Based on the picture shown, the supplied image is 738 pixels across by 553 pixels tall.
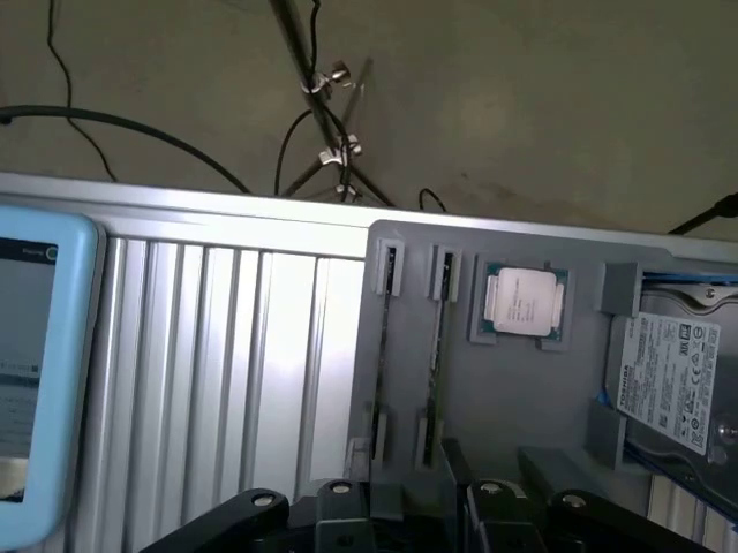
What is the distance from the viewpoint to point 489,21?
116.7 cm

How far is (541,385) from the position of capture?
0.307m

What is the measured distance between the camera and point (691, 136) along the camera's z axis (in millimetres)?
1166

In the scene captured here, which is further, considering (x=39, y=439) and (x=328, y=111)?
(x=328, y=111)

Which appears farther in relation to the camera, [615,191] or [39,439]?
[615,191]

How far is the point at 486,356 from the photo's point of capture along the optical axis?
0.306 meters

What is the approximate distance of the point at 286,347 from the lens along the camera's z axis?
31.7 centimetres

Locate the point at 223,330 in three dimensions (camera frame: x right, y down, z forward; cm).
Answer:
(-10.1, 3.4, 31.7)

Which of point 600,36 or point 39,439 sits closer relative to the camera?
point 39,439

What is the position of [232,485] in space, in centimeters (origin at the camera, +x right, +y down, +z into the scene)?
(-9.5, 14.3, 31.6)

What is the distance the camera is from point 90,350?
315mm

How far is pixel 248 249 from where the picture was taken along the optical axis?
0.316m

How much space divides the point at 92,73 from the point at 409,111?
830 mm

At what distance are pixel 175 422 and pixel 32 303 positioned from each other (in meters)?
0.119

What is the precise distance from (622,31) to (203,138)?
112.1cm

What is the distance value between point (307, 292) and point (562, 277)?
0.559ft

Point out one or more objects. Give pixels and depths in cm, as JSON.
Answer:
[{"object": "ribbed table", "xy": [219, 357], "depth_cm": 31.7}, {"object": "loose processor", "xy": [521, 302], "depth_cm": 29.2}, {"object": "hard drive", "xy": [679, 375], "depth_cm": 23.0}, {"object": "grey parts tray", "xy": [543, 403], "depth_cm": 30.7}, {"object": "ram", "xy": [437, 346], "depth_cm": 29.7}]

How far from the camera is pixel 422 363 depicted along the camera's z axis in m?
0.306
